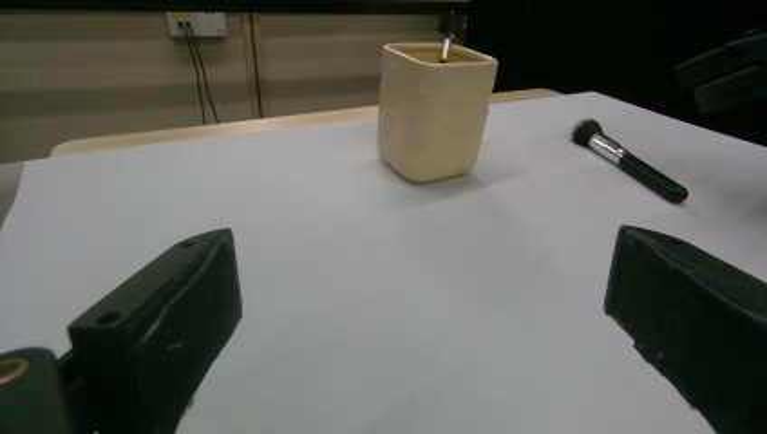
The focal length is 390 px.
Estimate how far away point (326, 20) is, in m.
1.50
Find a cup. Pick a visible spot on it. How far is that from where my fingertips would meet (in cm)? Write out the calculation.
Where the fingertips would meet: at (417, 243), depth ≈ 11.4 cm
Cup: at (435, 94), depth ≈ 31.2 cm
Ahead = object depth - fingertip depth = 31.2 - 11.4 = 19.8 cm
Right of the fingertips ≈ 3.1 cm
Down from the fingertips ≈ -10.5 cm
Total distance = sqrt(ahead^2 + right^2 + down^2) = sqrt(19.8^2 + 3.1^2 + (-10.5)^2) = 22.6 cm
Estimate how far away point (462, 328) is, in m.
0.23
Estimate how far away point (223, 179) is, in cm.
34.8
